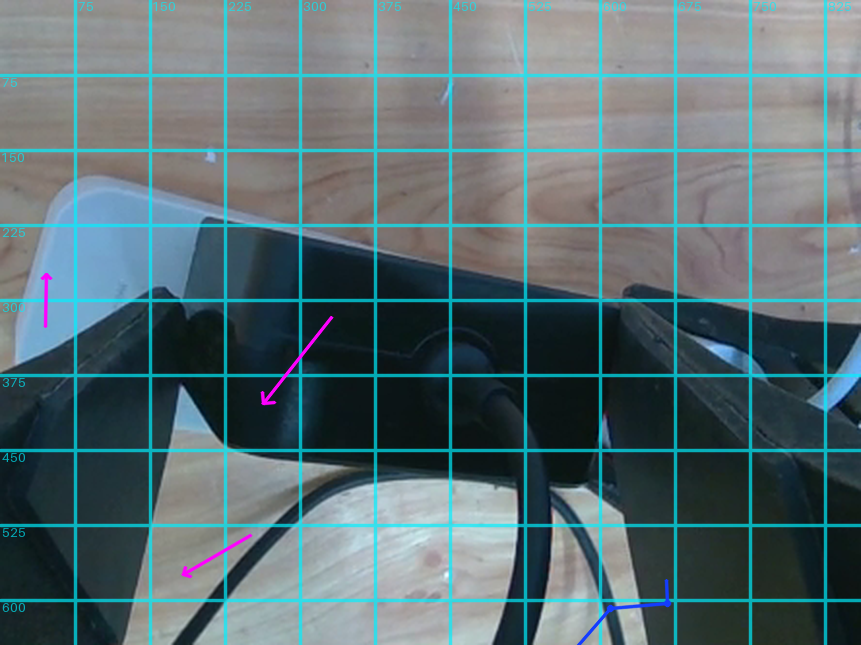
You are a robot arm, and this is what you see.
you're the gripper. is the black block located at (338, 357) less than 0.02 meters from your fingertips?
No
